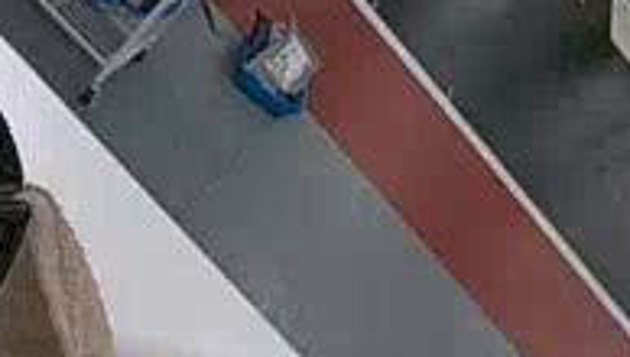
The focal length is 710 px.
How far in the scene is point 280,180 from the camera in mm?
2000

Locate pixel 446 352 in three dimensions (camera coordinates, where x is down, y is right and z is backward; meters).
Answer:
(0.529, 0.394, -2.154)

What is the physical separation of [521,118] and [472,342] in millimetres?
1686

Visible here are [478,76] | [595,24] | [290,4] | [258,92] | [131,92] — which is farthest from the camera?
[595,24]

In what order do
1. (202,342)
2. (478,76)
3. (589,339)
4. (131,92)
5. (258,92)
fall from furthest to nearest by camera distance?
(478,76), (589,339), (258,92), (131,92), (202,342)

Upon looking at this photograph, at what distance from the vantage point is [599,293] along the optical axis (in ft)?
10.568

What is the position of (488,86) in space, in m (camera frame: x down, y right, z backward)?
(-0.454, 0.848, -3.563)

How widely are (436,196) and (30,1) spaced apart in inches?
61.11

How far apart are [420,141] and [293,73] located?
31.71 inches

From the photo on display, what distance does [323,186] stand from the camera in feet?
6.980

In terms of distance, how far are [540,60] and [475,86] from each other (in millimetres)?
1161

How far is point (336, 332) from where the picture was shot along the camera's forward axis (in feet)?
6.043

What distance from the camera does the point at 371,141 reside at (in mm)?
2461

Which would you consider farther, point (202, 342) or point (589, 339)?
point (589, 339)

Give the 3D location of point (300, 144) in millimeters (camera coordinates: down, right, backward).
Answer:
(-102, -49, -2154)

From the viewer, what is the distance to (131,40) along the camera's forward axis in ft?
4.971

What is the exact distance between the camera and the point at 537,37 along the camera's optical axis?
15.127ft

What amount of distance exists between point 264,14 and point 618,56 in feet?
15.211

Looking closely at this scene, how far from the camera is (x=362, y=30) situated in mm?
2867

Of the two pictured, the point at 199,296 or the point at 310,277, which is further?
the point at 310,277

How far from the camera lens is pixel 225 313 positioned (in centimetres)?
51.6

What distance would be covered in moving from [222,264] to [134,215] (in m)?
1.194

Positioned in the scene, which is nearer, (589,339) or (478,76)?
(589,339)
